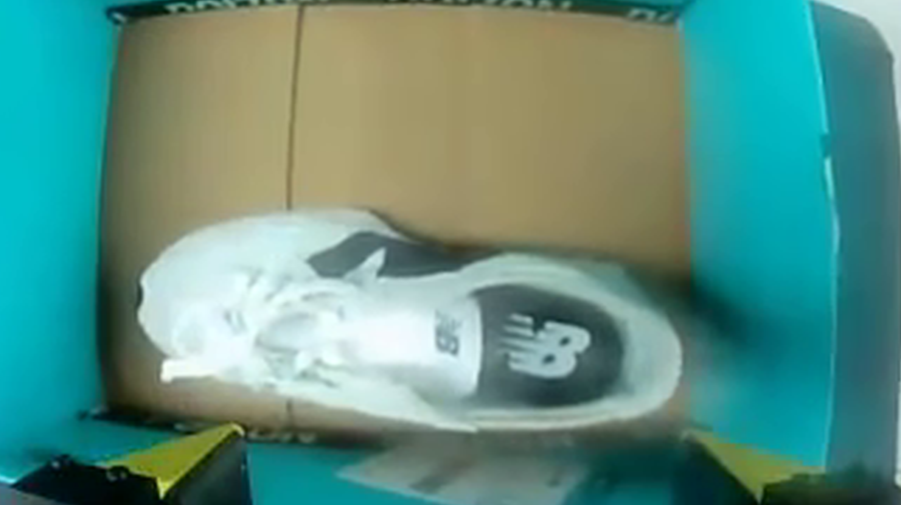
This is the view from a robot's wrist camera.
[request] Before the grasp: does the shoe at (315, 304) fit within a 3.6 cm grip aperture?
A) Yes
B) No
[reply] B
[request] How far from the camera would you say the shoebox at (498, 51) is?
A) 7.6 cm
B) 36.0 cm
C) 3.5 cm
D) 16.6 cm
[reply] B
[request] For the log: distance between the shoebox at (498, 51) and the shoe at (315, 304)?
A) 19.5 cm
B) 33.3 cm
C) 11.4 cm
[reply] A
